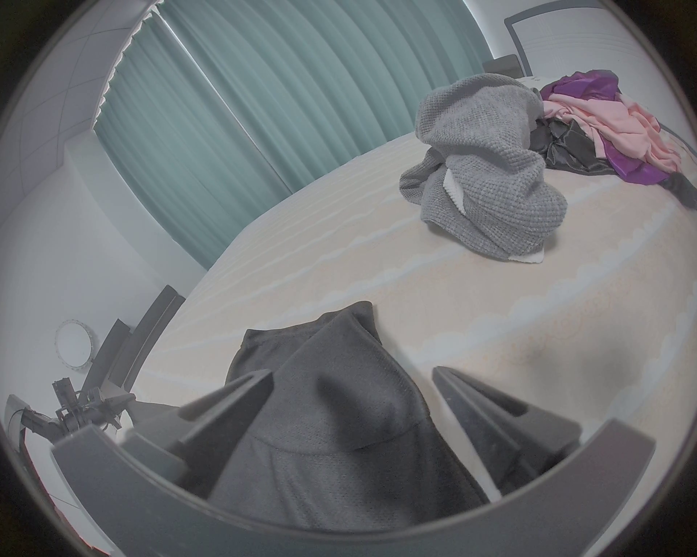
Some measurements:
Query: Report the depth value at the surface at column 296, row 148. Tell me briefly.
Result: In camera coordinates, the surface at column 296, row 148 has a depth of 1126 mm.
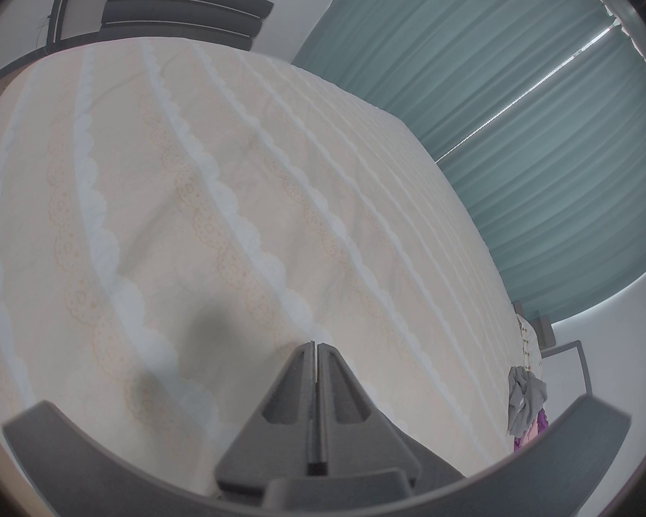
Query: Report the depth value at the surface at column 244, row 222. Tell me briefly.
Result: In camera coordinates, the surface at column 244, row 222 has a depth of 122 mm.
